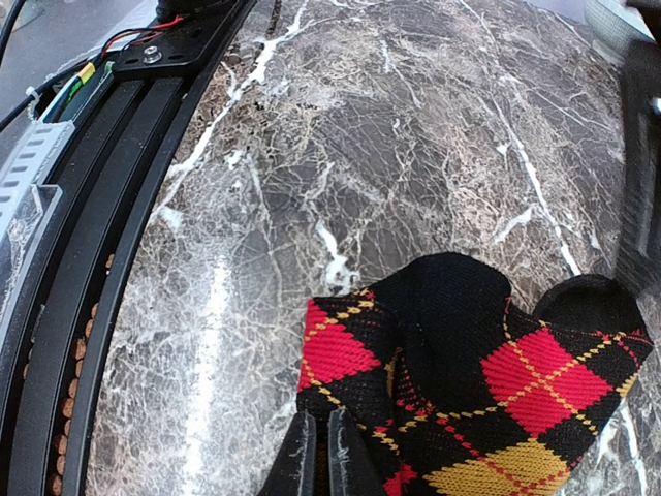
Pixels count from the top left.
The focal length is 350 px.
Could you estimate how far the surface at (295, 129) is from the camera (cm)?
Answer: The surface at (295, 129) sits about 17.3 centimeters away.
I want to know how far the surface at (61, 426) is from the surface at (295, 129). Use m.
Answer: I'd say 0.174 meters.
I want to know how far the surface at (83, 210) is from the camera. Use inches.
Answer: Around 5.8 inches.
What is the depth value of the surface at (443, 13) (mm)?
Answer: Depth: 263 millimeters.
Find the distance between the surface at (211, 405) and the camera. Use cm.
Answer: Depth: 10.8 centimeters.
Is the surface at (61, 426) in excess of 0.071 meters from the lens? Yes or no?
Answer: Yes
